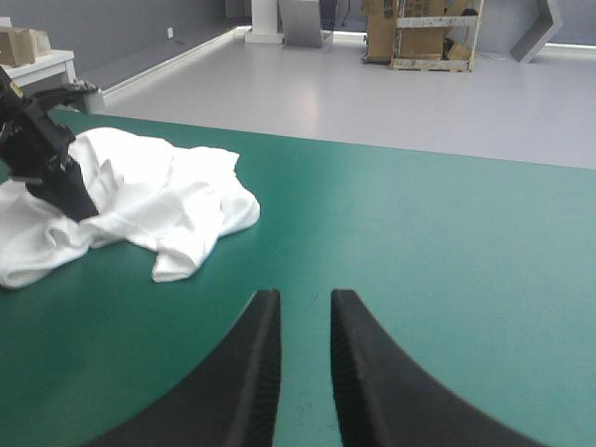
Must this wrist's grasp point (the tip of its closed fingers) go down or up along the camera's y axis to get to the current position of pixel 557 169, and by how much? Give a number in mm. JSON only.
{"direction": "up", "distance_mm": 83}

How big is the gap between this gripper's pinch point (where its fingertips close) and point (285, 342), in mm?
283

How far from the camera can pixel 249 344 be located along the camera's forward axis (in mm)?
90

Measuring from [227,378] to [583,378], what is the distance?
39.1cm

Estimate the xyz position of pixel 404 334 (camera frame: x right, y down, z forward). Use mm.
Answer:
(94, 116, 403)

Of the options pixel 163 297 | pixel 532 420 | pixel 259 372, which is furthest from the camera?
pixel 163 297

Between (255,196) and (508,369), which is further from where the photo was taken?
(255,196)

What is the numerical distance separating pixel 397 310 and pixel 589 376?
0.16 m

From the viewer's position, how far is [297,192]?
2.066 feet

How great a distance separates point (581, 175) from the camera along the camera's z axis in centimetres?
69.6

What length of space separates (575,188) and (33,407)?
69.0 centimetres

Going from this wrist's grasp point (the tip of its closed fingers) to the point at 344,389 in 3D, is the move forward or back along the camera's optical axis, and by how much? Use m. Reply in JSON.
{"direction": "back", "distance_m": 0.025}

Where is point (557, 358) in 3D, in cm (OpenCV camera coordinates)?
(21.7, 13.0, 38.6)

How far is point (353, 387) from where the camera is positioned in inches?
3.30

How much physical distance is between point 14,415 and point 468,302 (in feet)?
1.26

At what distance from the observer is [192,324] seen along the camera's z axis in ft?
1.34

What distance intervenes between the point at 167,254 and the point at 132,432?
1.475ft

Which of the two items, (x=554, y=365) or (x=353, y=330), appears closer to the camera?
(x=353, y=330)

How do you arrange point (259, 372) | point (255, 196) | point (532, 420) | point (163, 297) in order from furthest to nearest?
point (255, 196) > point (163, 297) > point (532, 420) > point (259, 372)

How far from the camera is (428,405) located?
0.07 metres

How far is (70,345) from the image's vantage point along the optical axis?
383mm

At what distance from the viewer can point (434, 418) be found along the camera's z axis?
2.57 inches

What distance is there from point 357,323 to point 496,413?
0.30m

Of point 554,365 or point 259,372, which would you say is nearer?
point 259,372

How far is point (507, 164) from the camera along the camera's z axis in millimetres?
728

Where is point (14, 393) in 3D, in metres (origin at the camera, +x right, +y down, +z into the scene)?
(-0.208, 0.141, 0.341)

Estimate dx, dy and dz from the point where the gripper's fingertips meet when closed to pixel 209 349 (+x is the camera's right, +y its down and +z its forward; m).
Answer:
(-0.073, 0.090, 0.260)
